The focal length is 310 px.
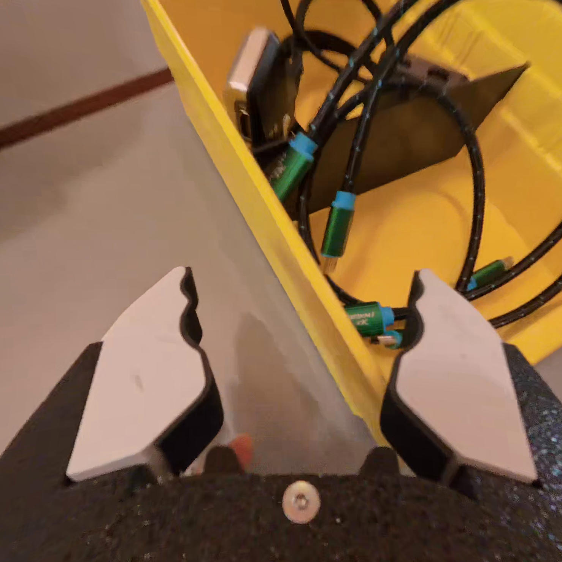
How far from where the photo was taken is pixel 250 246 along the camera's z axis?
0.724 ft

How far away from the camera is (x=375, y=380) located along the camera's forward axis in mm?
92

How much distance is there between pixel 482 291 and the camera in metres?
0.178

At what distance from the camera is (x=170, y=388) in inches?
2.87

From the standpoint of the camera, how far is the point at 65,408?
0.070 m

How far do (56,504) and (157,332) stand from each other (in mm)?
44

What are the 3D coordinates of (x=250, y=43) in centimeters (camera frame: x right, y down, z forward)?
(-1.3, -10.6, 14.4)

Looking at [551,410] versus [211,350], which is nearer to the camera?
[551,410]

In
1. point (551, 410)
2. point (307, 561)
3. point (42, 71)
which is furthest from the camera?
point (42, 71)

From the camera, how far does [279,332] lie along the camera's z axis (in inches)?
7.73

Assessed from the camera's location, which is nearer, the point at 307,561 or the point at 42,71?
the point at 307,561

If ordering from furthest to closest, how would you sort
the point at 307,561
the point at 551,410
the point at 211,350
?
1. the point at 211,350
2. the point at 551,410
3. the point at 307,561

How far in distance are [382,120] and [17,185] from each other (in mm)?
250

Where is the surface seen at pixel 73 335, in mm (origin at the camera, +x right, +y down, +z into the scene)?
(-123, 33, 192)

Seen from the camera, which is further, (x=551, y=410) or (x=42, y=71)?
(x=42, y=71)

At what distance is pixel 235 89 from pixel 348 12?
0.626 ft

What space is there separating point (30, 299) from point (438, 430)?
23.3 cm

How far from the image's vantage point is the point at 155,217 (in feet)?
0.746

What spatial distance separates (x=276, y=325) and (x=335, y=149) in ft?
0.364

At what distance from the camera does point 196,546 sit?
0.044 metres

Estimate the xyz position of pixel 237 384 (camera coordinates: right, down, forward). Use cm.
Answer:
(-2.5, 6.2, 18.3)

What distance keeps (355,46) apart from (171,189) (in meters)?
0.192

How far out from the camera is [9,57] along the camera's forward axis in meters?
0.284
